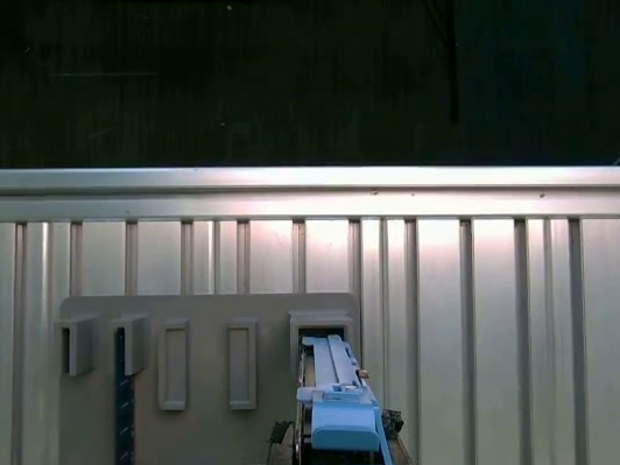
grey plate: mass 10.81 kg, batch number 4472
From this vantage point, how far off is the grey plastic holder plate seen at (208, 349)?
Answer: 12.2in
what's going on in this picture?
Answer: a light blue device is in front of a grey plate with holders on it, set against a ridged silvery wall with a dark area above.
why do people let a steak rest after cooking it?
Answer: resting helps the meat hold on to its juices when you cut it.
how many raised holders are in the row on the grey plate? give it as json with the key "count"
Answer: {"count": 5}
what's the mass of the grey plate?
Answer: the grey plate's mass is 10.81 kg.
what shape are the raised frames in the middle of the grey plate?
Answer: tall, narrow rectangles
Does the spot at pixel (598, 135) sit beyond the 80in mark from the camera? True or false?
Answer: false
